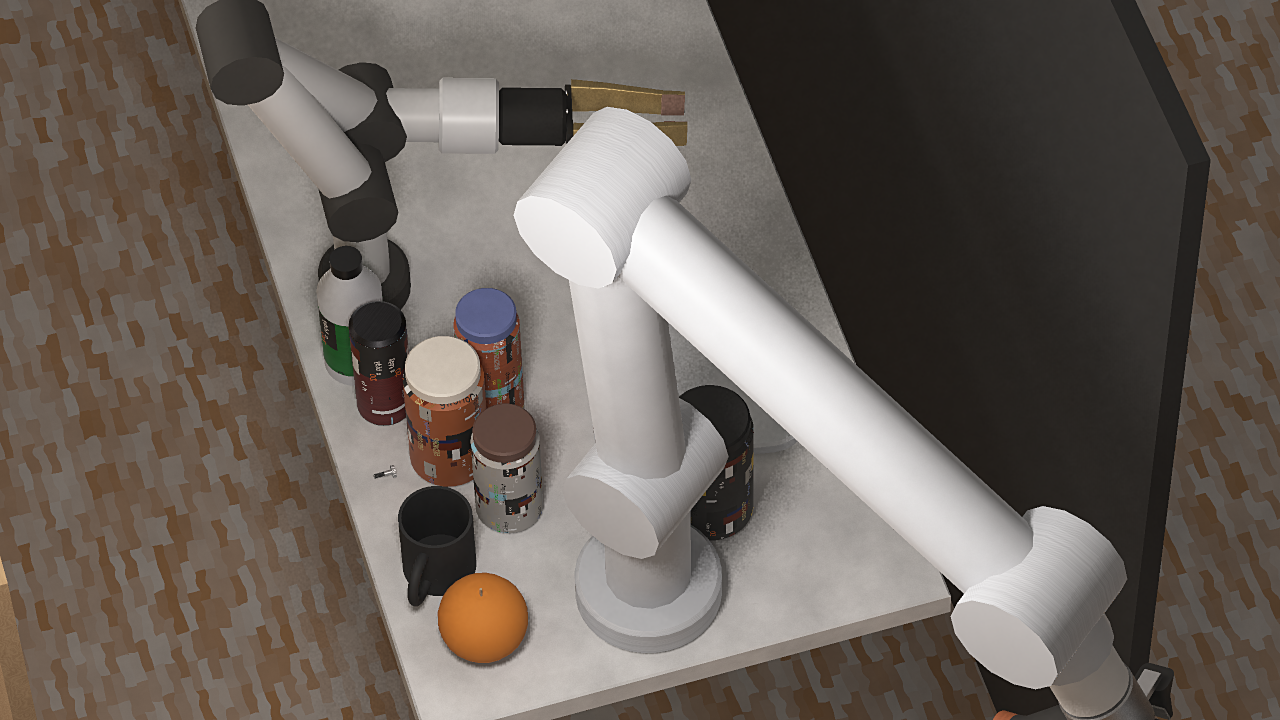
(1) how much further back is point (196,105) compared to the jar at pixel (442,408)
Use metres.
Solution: 1.35 m
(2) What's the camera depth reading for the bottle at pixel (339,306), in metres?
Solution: 4.72 m
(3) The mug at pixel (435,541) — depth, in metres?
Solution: 4.70 m
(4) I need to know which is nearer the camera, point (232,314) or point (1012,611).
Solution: Point (1012,611)
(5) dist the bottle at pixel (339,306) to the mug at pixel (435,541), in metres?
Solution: 0.24 m
